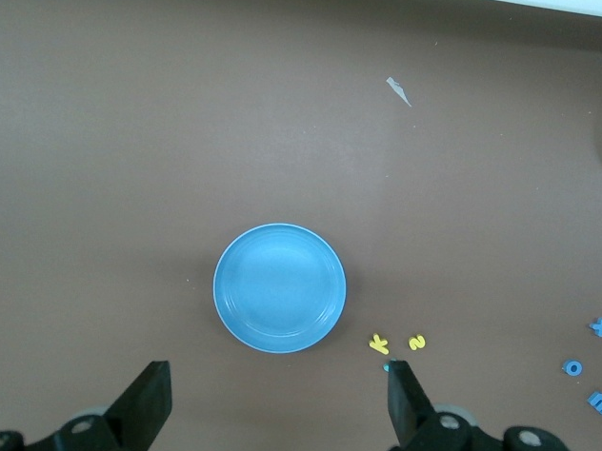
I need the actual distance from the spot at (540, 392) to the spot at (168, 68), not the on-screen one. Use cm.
77.7

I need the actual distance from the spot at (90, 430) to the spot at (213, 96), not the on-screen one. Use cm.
52.3

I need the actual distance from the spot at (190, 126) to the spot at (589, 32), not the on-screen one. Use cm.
61.6

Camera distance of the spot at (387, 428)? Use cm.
59.1

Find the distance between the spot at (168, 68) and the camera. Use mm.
551

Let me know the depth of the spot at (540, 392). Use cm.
59.0

